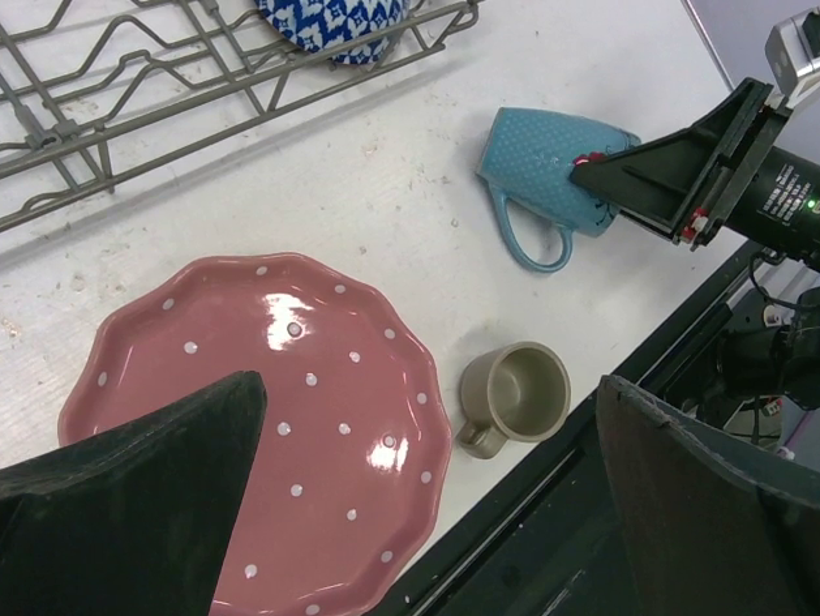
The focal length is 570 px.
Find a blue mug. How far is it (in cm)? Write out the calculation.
Position in the image: (541, 140)
Opposite edges: (522, 265), (571, 117)
Size in the image = √((571 - 522)² + (265 - 117)²) = 156 px
True size ≈ 11.5 cm
Depth = focal length · true size / size in the image = 570 · 11.5 / 156 = 42.0 cm
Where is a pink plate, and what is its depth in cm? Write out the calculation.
Position in the image: (265, 313)
Opposite edges: (156, 288), (392, 580)
Size in the image = √((392 - 156)² + (580 - 288)²) = 375 px
True size ≈ 19.3 cm
Depth = focal length · true size / size in the image = 570 · 19.3 / 375 = 29.3 cm
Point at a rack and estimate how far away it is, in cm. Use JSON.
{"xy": [18, 133], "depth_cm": 30.7}
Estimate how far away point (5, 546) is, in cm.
6.3
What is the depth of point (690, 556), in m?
0.091
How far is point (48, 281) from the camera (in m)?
0.305
